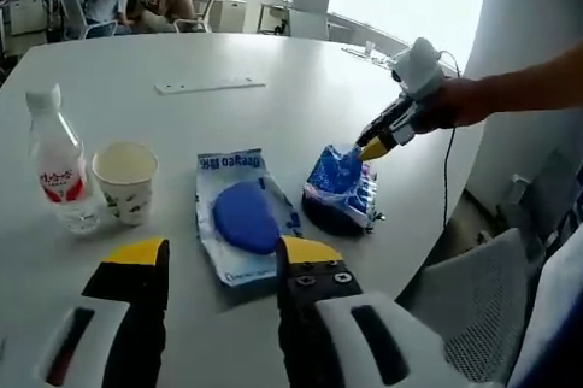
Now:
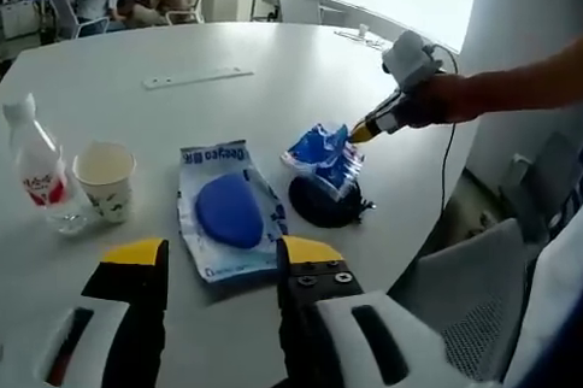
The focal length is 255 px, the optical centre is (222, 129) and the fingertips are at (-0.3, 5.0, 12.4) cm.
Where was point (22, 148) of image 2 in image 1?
[40, 142]
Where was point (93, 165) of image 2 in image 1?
[115, 164]
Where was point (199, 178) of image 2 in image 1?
[216, 184]
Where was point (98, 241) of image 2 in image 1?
[110, 242]
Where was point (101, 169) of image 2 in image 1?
[124, 168]
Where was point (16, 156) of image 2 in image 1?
[32, 149]
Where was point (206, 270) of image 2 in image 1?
[226, 275]
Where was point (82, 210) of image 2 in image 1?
[97, 209]
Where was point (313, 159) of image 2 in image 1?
[327, 171]
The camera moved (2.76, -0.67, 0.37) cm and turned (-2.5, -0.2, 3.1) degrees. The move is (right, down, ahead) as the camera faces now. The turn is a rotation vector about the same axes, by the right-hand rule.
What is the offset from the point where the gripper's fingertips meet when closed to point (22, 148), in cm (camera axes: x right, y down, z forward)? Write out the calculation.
In image 1: (40, 142)
Lens distortion: too large to triangulate
Depth by eye ≈ 17.6 cm
Right of the camera ≈ -18.1 cm
Down from the camera ≈ 1.8 cm
From the fingertips = (right, down, depth) - fingertips = (-18.1, 1.8, 17.6) - (-0.3, 5.0, 12.4) = (-17.8, -3.2, 5.2) cm
Is that point where the fingertips would close? no
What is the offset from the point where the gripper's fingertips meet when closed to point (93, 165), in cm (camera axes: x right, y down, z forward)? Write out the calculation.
In image 1: (115, 164)
Lens distortion: too large to triangulate
Depth by eye ≈ 26.0 cm
Right of the camera ≈ -14.7 cm
Down from the camera ≈ 4.2 cm
From the fingertips = (right, down, depth) - fingertips = (-14.7, 4.2, 26.0) - (-0.3, 5.0, 12.4) = (-14.4, -0.8, 13.6) cm
Is that point where the fingertips would close? no
